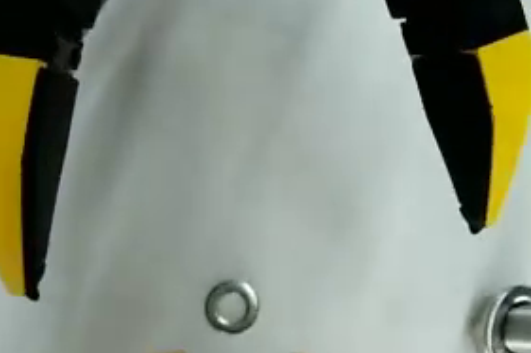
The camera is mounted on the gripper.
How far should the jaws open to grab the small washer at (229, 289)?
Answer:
That'd be about 1.9 centimetres.
